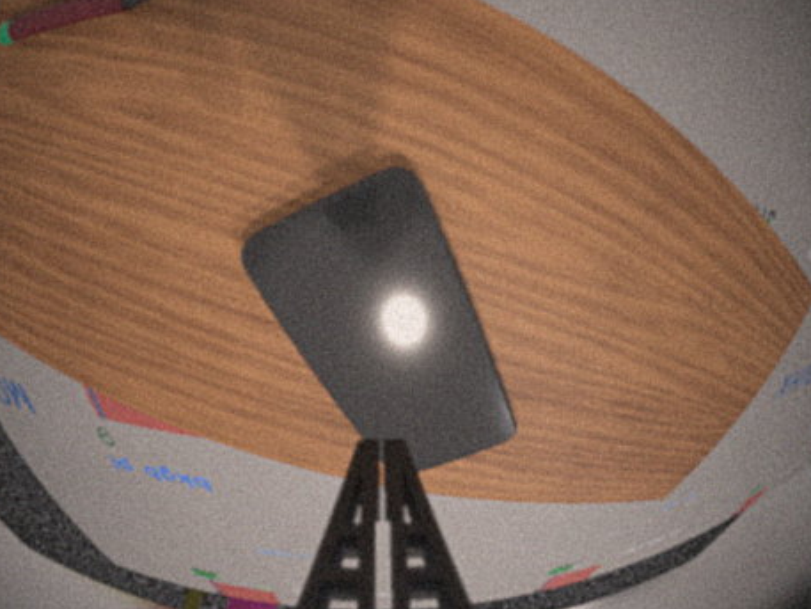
### what's the forward distance to the pen at <75, 11> from the fingertips along the gripper's axis
1. 5cm 2. 11cm
1

### How far apart are the fingertips and the phone at <384, 318>?
1. 4cm 2. 6cm
2

### How far off are the gripper fingertips from the spot at pixel <721, 451>?
1. 37cm 2. 24cm
1

### How close are the fingertips to the spot at pixel <783, 173>, distance-wise?
1. 25cm 2. 17cm
1

### Is the pen at <75, 11> positioned to the left or right of the gripper in this frame?
1. right 2. left
2

